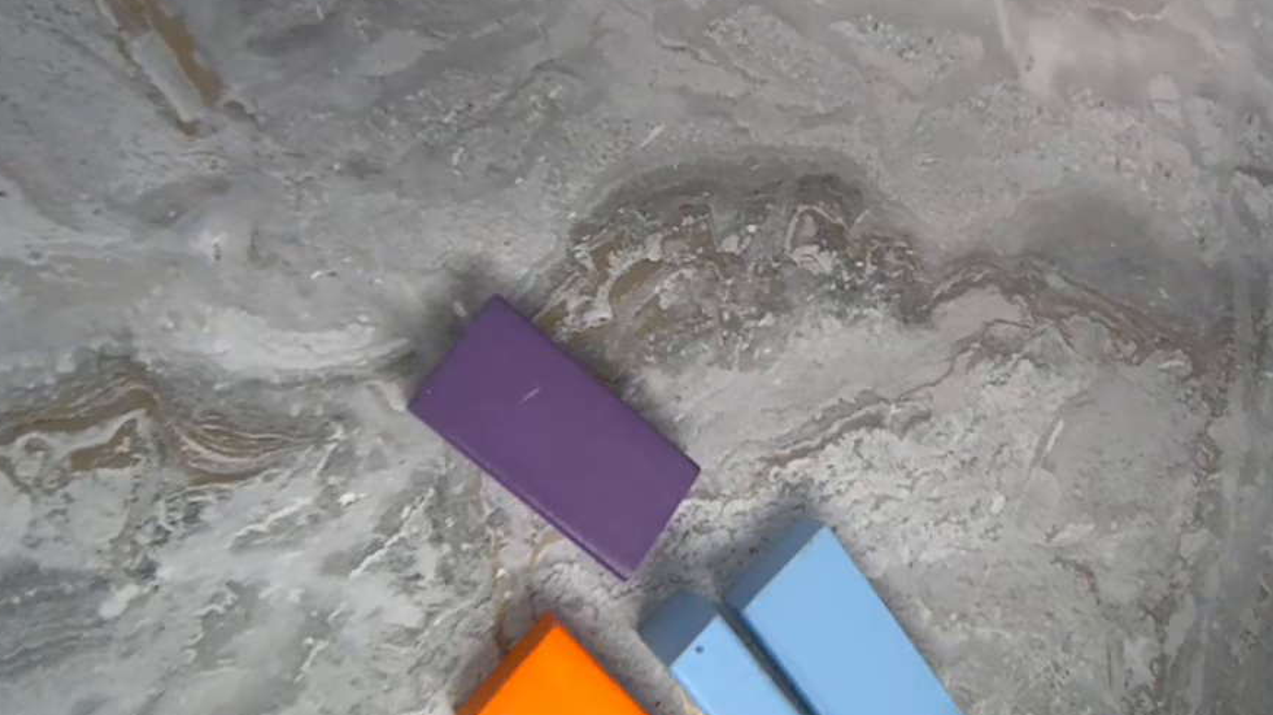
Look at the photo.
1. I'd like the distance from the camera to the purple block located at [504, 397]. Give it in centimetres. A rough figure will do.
about 21 centimetres
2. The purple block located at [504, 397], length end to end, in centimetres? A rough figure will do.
about 6 centimetres
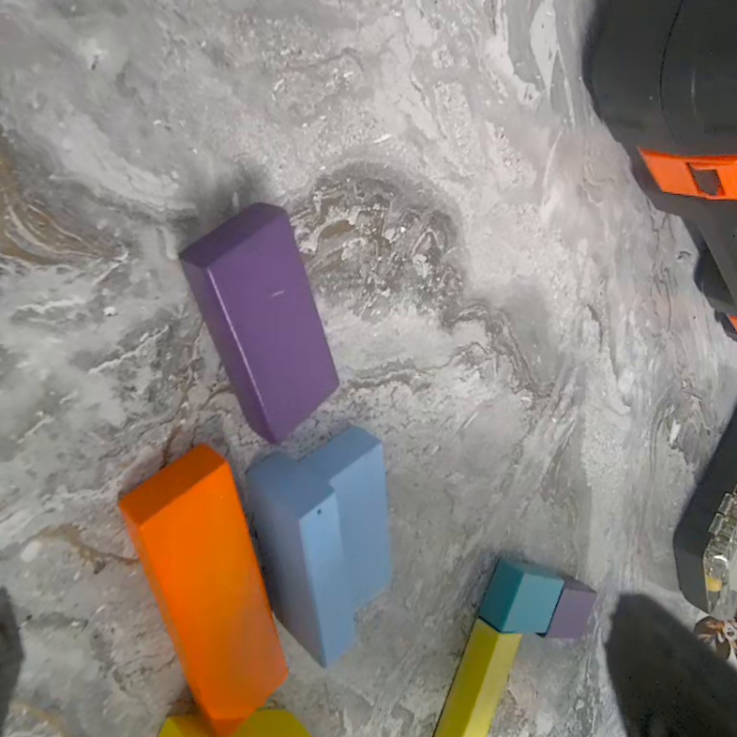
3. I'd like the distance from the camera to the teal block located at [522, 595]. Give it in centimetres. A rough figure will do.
about 32 centimetres
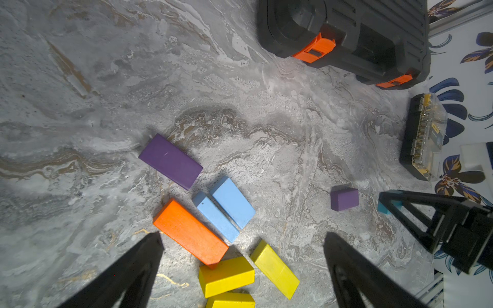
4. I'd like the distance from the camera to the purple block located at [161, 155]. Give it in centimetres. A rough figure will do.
about 18 centimetres
